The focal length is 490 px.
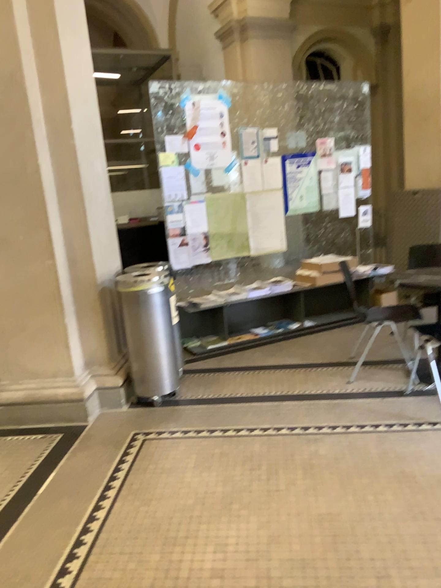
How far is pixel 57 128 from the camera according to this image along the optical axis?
10.3 feet

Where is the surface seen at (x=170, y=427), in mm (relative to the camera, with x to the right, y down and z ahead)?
(-319, 838, 3029)

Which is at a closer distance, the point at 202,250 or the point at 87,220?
the point at 87,220

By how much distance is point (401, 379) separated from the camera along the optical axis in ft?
11.4

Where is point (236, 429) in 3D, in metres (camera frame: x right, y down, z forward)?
(0.09, 0.83, 2.94)

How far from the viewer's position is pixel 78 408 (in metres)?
3.24

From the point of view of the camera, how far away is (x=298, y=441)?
2732mm

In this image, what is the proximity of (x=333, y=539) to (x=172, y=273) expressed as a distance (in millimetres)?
3011

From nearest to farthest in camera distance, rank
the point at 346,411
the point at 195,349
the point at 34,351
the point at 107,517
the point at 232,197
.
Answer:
the point at 107,517
the point at 346,411
the point at 34,351
the point at 195,349
the point at 232,197

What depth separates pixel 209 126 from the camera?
4488 mm

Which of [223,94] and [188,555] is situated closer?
[188,555]

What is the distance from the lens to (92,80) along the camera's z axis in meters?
3.52

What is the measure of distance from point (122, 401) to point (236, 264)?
2.05m

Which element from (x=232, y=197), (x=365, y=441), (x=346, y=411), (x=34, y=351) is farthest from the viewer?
(x=232, y=197)

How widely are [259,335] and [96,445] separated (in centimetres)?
212

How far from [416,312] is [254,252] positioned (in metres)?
1.92

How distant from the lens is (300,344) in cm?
436

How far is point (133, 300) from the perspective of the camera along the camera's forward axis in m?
3.21

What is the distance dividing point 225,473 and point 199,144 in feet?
9.96

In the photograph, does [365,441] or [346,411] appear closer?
[365,441]

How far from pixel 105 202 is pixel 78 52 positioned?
1007 millimetres

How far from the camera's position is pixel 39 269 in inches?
124

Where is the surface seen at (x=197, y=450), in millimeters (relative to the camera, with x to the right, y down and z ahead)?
(-134, 886, 2734)
